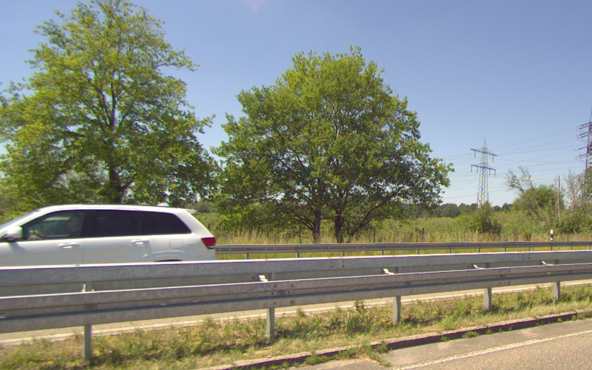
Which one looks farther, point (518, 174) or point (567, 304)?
point (518, 174)

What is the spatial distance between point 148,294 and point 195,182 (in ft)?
63.7

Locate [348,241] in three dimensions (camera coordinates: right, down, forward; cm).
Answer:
(216, 223, 1774)

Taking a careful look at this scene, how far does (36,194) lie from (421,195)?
896 inches

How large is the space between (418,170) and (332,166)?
321 inches

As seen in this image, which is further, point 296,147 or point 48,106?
point 296,147

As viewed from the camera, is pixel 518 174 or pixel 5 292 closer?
pixel 5 292

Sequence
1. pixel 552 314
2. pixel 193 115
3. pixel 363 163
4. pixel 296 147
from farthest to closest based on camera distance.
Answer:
1. pixel 296 147
2. pixel 363 163
3. pixel 193 115
4. pixel 552 314

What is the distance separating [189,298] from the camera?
191 inches

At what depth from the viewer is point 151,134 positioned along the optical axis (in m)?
23.6

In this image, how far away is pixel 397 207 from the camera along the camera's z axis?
34.8m

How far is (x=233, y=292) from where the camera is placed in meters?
5.06

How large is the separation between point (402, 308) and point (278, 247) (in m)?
2.61

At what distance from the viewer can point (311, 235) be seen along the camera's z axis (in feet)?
29.5

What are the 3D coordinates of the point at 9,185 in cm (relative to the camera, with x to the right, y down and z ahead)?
(-1559, 14, 2641)

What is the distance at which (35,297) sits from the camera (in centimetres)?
422

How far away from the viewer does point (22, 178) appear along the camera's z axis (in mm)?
23597

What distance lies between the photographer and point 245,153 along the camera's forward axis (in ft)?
85.0

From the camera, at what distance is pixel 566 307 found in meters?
6.82

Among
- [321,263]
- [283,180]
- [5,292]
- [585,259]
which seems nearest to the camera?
[5,292]

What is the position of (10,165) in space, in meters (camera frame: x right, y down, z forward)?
(-12.90, -0.77, 22.04)

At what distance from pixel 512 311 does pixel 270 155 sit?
66.4 feet

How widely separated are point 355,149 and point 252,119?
675cm
